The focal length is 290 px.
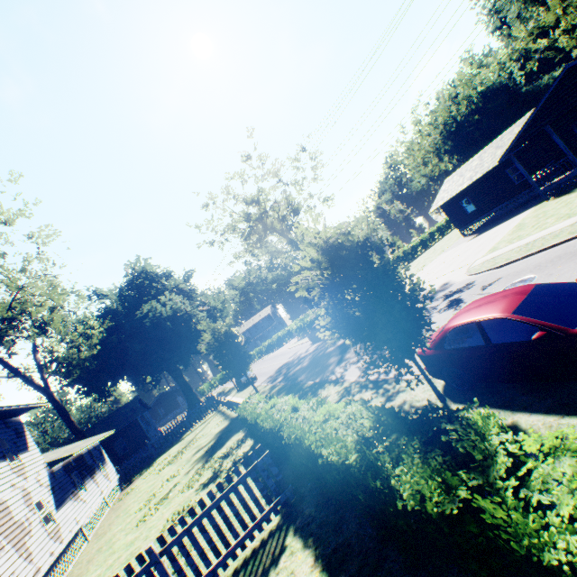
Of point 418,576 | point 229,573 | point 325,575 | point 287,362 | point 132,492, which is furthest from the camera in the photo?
point 287,362

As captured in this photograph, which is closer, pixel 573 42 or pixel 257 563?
pixel 257 563

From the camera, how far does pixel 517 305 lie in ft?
18.3

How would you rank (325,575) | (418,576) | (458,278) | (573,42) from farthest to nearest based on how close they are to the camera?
(573,42) → (458,278) → (325,575) → (418,576)

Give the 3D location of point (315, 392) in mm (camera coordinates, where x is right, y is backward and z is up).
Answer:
(1310, -14211, -5129)

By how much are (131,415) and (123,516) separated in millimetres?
18127

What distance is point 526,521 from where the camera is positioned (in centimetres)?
208

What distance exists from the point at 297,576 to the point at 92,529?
1891cm

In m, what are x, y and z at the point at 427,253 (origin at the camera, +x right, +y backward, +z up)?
(19.84, -41.09, 4.94)

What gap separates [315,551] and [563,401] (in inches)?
202

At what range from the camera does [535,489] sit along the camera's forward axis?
243cm

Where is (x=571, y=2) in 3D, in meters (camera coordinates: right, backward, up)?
(37.17, -37.94, 37.64)

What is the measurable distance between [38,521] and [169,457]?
37.7ft

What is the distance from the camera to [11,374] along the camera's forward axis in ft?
107

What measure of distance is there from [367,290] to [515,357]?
10.0 feet

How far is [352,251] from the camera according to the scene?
6414 millimetres

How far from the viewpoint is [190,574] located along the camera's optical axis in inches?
285

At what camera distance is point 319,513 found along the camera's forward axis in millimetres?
6281

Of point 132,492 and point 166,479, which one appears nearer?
point 166,479

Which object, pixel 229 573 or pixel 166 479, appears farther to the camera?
pixel 166 479

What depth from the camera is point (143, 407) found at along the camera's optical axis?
4022cm

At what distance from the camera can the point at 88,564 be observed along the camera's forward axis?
12.6 meters

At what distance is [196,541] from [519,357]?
25.3ft
